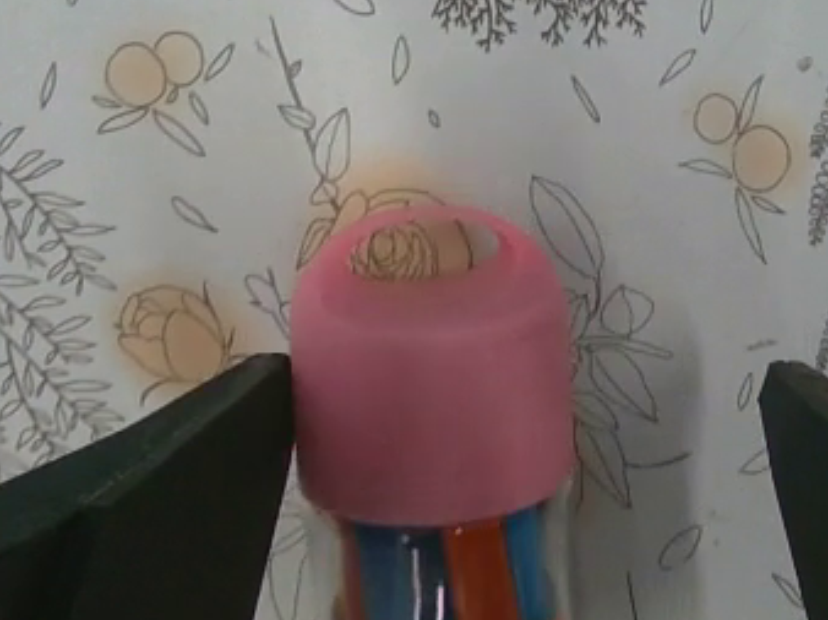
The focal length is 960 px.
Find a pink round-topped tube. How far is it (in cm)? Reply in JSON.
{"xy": [434, 383], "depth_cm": 13.0}
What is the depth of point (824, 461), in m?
0.120
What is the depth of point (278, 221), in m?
0.164
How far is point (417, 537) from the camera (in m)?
0.132
